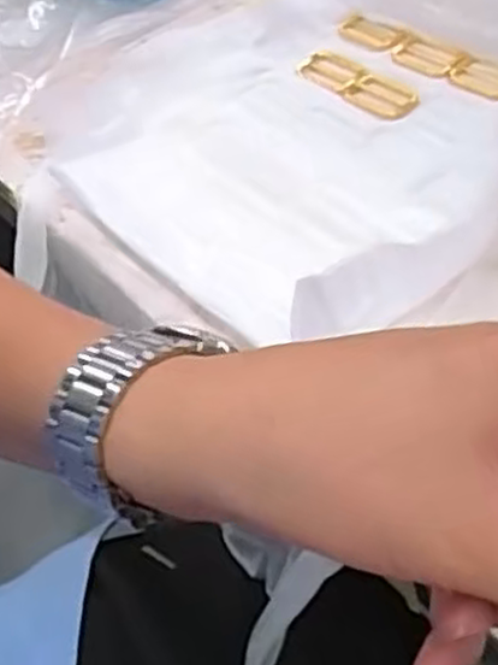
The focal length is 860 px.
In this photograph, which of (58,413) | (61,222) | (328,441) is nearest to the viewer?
(328,441)

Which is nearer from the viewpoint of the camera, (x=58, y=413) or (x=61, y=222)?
(x=58, y=413)

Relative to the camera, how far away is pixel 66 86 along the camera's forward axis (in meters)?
0.529

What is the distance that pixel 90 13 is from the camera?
61.5 centimetres

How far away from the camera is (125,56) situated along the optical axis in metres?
0.567

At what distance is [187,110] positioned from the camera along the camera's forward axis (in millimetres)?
533

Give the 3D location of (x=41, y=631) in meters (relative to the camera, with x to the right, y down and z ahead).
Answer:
(-0.102, 0.147, 0.454)

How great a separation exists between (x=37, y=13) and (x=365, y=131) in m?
0.249

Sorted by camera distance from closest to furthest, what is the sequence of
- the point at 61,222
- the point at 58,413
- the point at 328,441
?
the point at 328,441 < the point at 58,413 < the point at 61,222

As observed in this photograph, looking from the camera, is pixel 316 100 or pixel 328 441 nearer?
pixel 328 441

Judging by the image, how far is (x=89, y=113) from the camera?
51.7 cm

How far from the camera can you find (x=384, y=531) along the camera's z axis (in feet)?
0.714

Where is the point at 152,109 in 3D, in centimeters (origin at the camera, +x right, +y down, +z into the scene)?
(-6.0, -14.0, 53.1)

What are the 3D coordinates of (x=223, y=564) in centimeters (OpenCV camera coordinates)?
(-1.3, 12.9, 50.4)

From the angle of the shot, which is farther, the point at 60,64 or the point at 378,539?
the point at 60,64

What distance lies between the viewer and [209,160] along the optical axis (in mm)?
507

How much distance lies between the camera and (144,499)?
250mm

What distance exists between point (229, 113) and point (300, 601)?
0.294 m

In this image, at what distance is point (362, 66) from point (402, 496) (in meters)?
0.403

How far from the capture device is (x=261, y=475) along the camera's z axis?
0.713ft

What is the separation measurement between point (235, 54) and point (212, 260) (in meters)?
0.167

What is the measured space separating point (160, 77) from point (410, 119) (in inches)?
6.47

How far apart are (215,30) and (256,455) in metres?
0.438
